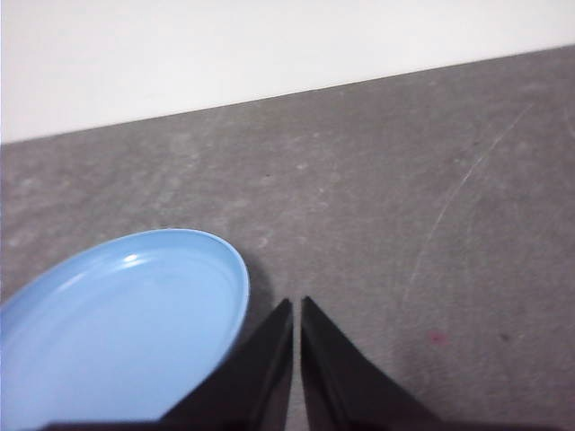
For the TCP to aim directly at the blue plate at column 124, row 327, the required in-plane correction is 5.0 inches left and 4.5 inches down.
